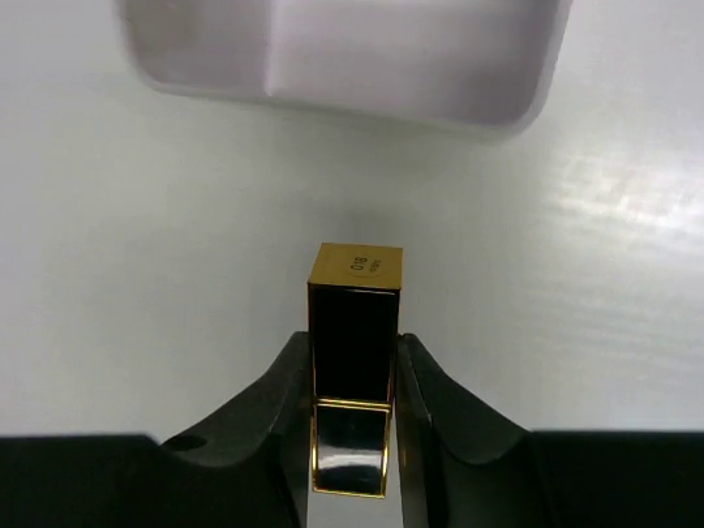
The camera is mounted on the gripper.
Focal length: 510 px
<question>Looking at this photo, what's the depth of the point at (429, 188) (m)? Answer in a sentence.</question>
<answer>The camera is separated from the point at (429, 188) by 0.171 metres.</answer>
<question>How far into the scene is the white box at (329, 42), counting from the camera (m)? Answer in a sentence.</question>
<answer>The distance between the camera and the white box at (329, 42) comes out to 0.168 metres.</answer>
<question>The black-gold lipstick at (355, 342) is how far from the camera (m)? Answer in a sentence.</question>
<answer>From the viewpoint of this photo, the black-gold lipstick at (355, 342) is 0.128 metres away.</answer>
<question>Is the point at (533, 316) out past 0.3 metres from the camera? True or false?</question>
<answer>False.</answer>
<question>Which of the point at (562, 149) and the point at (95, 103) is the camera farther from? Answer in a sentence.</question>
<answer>Of the two, the point at (562, 149) and the point at (95, 103), the farther is the point at (95, 103).</answer>
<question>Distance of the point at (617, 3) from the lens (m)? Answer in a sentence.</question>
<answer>In camera coordinates, the point at (617, 3) has a depth of 0.146 metres.</answer>
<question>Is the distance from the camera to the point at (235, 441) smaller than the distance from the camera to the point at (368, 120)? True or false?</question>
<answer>True.</answer>
